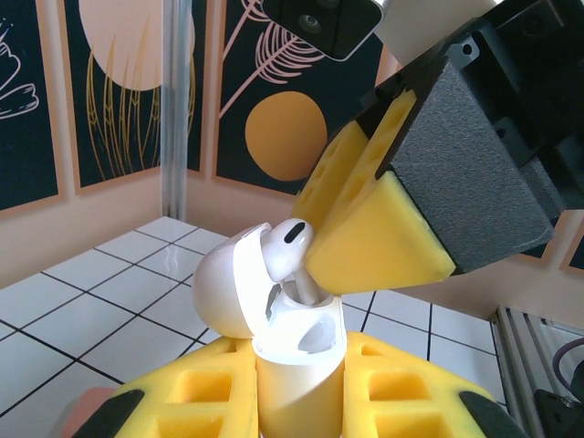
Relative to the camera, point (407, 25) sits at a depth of 13 cm.
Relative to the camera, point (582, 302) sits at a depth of 62 cm.
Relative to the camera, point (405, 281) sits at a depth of 10 cm.
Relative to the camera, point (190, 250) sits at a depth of 71 cm.
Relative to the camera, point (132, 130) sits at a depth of 71 cm.
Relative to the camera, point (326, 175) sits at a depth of 14 cm.
